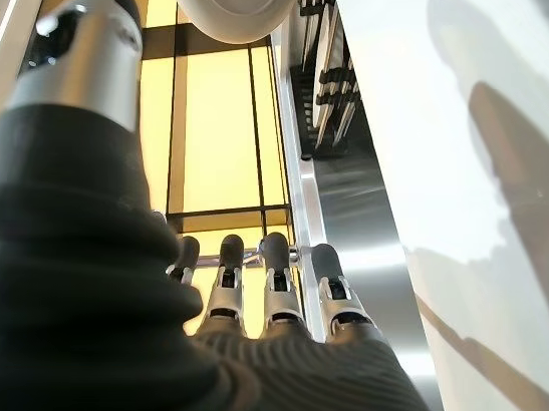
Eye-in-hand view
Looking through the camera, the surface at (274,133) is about 79.0cm away.
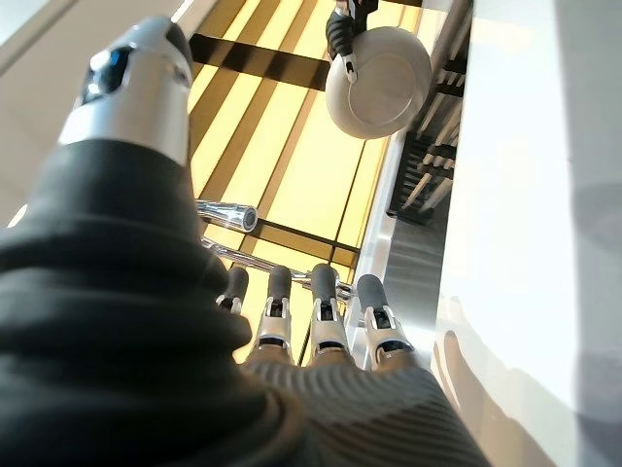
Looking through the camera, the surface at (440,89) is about 57.2cm away.
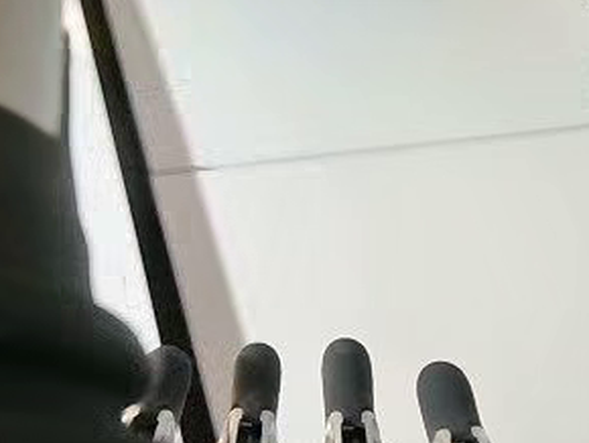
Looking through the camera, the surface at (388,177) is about 62.3cm away.
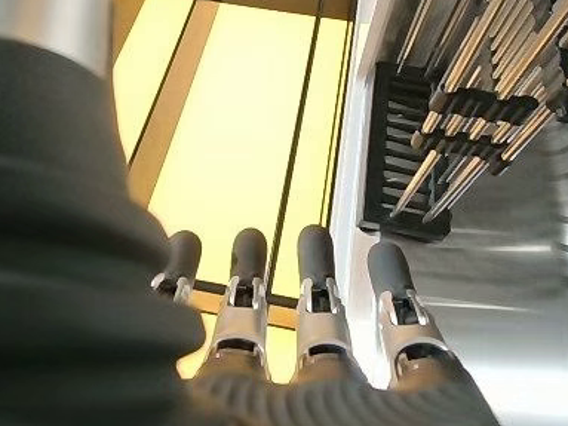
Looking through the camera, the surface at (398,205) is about 44.1cm away.
